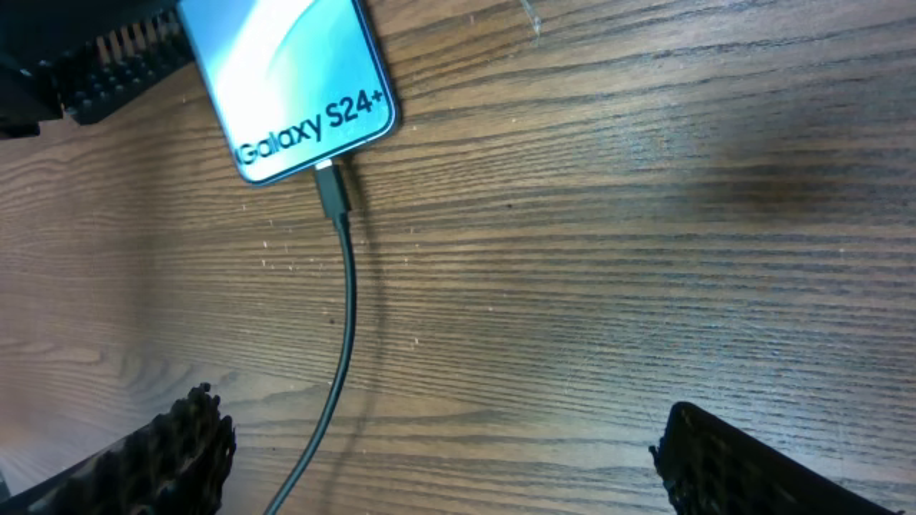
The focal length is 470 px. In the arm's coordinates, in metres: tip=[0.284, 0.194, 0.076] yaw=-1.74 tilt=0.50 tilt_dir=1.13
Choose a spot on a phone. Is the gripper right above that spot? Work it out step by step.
Phone: pixel (291, 66)
Where the gripper would land: (565, 290)
Offset right in the image ~ -0.115 m
Offset up in the image ~ 0.079 m
Image right, in the arm's axes = (cos(yaw), sin(yaw)) = (cos(-1.74), sin(-1.74)) = (-0.168, -0.986)
Image up, in the arm's axes = (-sin(yaw), cos(yaw)) = (0.986, -0.168)
Move = offset right * image right + offset up * image up = -0.115 * (-0.168, -0.986) + 0.079 * (0.986, -0.168) = (0.097, 0.100) m
Goal = tip + move = (0.284, 0.194) + (0.097, 0.100) = (0.381, 0.294) m
Length of the move = sqrt(0.097**2 + 0.100**2) = 0.139 m
Lined up (within 0.02 m)? 0.139 >= 0.02, so no
